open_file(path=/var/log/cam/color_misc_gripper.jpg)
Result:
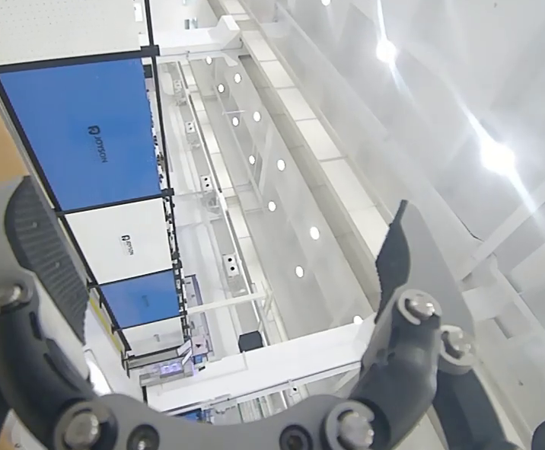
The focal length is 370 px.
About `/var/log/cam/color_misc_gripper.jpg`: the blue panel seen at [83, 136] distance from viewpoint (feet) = 8.4
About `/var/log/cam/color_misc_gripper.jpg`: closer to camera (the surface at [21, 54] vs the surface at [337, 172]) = surface at [21, 54]
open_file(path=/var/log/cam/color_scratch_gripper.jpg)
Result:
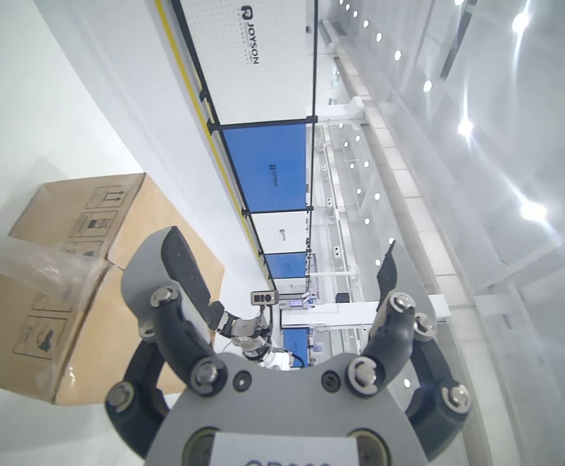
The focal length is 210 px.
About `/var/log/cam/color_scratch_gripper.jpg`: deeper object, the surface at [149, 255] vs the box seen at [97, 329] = box seen at [97, 329]
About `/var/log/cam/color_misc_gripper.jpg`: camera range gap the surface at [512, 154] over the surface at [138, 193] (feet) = 5.2
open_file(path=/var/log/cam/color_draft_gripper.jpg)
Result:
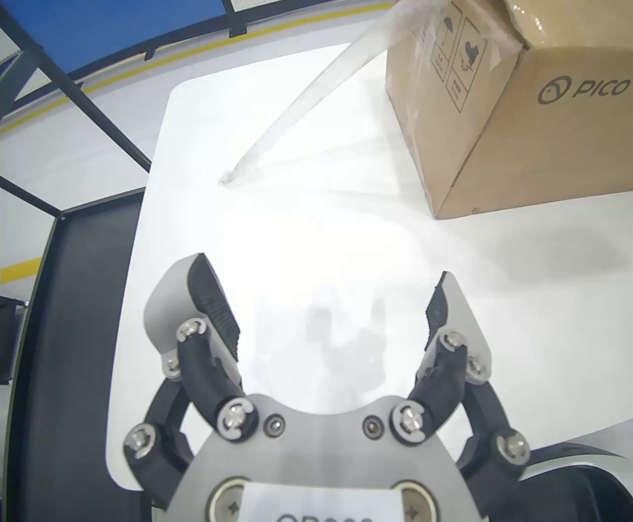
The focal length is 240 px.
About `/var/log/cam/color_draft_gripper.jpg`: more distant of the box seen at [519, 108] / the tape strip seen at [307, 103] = tape strip
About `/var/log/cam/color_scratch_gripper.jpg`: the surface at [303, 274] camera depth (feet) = 17.0
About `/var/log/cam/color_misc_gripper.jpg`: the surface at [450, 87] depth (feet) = 17.2
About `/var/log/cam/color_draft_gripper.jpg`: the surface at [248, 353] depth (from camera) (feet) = 0.7
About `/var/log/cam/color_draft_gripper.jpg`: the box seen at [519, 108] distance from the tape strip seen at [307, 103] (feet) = 0.6
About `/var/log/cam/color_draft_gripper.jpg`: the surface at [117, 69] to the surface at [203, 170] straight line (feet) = 7.8
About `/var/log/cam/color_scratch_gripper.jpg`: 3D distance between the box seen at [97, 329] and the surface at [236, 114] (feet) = 7.9
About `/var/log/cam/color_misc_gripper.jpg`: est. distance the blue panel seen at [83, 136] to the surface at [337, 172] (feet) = 17.8
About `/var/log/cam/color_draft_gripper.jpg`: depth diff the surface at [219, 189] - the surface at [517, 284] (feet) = 0.3
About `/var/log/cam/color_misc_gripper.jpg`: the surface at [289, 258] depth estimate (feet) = 26.5
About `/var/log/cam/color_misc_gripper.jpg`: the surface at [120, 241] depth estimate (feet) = 12.2
